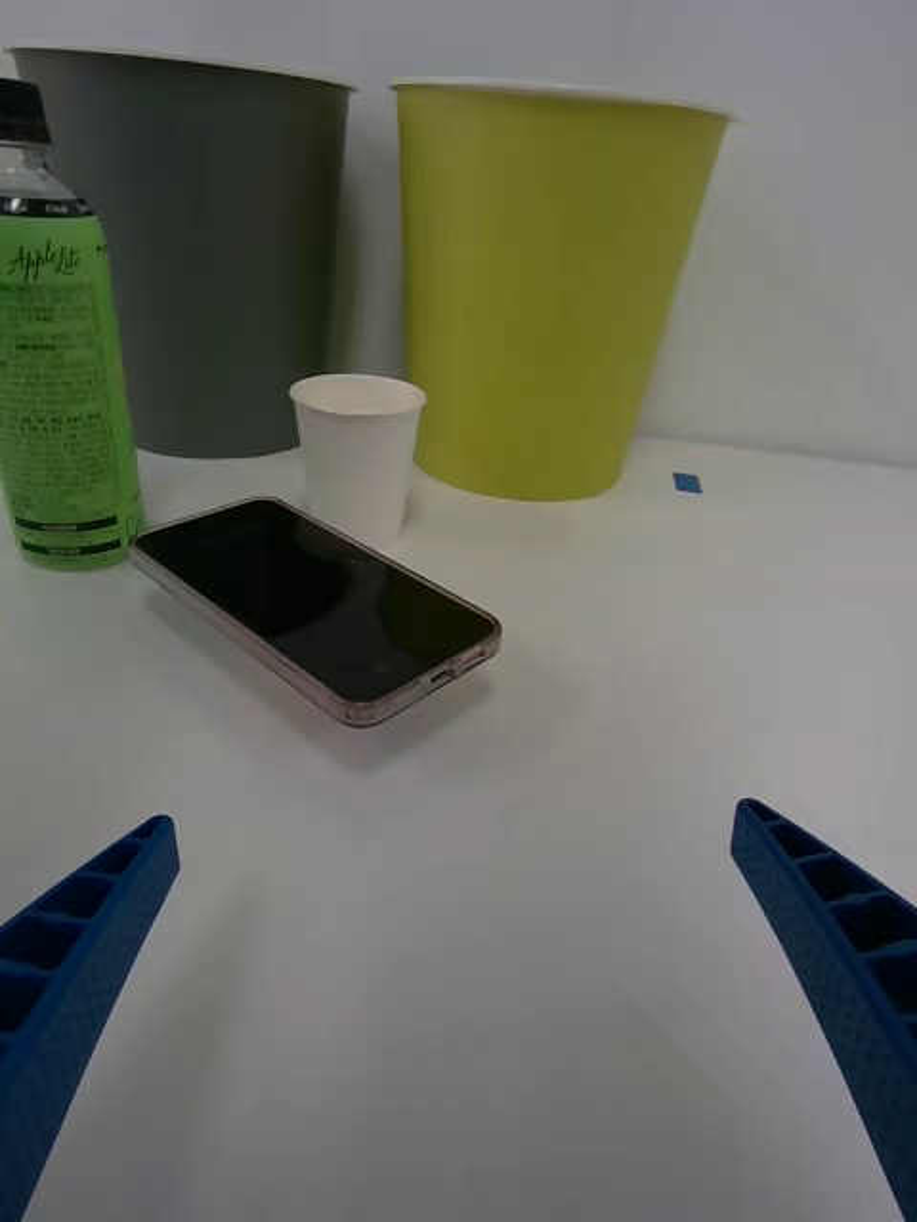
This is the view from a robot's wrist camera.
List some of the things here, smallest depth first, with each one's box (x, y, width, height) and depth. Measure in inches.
1. black smartphone: [132, 498, 369, 228], 11.1 in
2. green plastic bottle: [0, 80, 143, 491], 13.8 in
3. white paper cup: [290, 374, 136, 174], 14.8 in
4. yellow-green bucket: [394, 80, 334, 420], 16.0 in
5. dark gray bucket: [13, 48, 339, 410], 16.8 in
6. small blue square: [672, 474, 31, 21], 22.1 in

